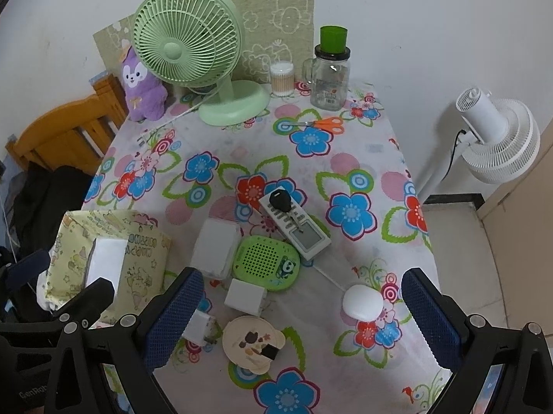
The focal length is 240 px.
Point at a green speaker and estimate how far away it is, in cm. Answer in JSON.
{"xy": [266, 264], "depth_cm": 31.9}
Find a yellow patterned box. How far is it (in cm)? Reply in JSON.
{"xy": [150, 247], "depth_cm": 27.7}
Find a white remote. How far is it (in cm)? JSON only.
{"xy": [300, 231], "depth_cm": 33.3}
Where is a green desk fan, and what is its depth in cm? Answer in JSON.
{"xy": [188, 42], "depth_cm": 27.3}
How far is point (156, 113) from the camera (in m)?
0.500
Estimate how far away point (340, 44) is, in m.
0.374
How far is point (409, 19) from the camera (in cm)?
41.4
